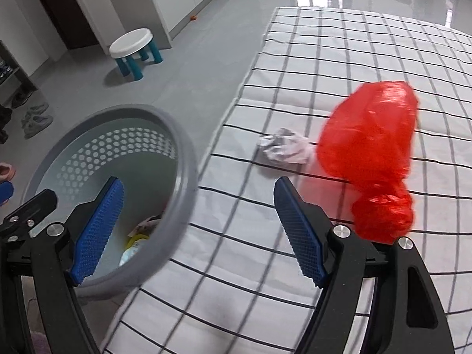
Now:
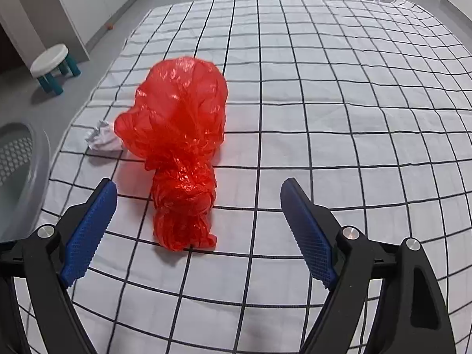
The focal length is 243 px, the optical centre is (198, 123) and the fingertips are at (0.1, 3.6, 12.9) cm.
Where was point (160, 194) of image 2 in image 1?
[380, 218]
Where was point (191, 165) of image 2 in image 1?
[400, 190]
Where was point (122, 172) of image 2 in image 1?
[305, 189]
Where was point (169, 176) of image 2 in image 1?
[387, 200]
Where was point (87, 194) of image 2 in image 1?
[263, 212]
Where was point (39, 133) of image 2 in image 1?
[179, 128]
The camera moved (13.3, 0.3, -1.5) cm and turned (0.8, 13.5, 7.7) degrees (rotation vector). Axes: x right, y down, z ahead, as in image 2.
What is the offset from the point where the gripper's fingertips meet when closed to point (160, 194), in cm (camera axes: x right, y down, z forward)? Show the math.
Same point in image 1: (380, 218)
Lens distortion: too large to triangulate
Depth ≈ 17.1 cm
Right of the camera ≈ -2.8 cm
Down from the camera ≈ 5.1 cm
Offset = (right, down, depth) − fingertips = (-2.8, 5.1, 17.1) − (0.1, 3.6, 12.9) = (-2.9, 1.5, 4.2) cm
Between the fingers? no
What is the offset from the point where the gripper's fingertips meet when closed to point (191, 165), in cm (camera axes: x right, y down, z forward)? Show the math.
Same point in image 1: (400, 190)
Lens distortion: too large to triangulate
Depth ≈ 17.9 cm
Right of the camera = (x − centre x) × depth / focal length = (191 − 198) × 17.9 / 243 = -0.5 cm
Down from the camera = (y − centre y) × depth / focal length = (165 − 123) × 17.9 / 243 = 3.1 cm
Offset = (right, down, depth) − fingertips = (-0.5, 3.1, 17.9) − (0.1, 3.6, 12.9) = (-0.6, -0.5, 5.0) cm
Between the fingers? no
